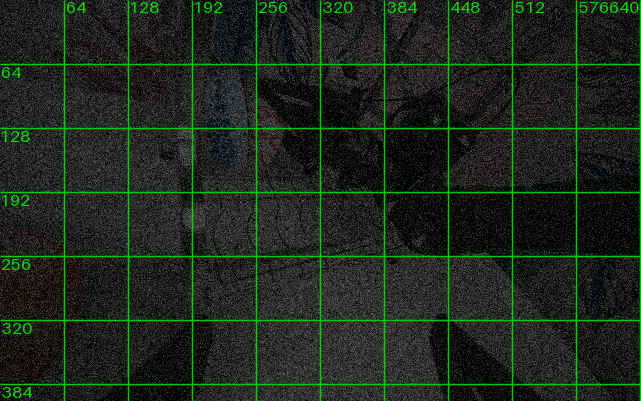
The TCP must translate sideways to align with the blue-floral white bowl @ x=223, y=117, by 0.09 m left.
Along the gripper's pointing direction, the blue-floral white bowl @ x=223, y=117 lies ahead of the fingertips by 0.16 m.
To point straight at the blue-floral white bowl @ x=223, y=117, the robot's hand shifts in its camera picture up.
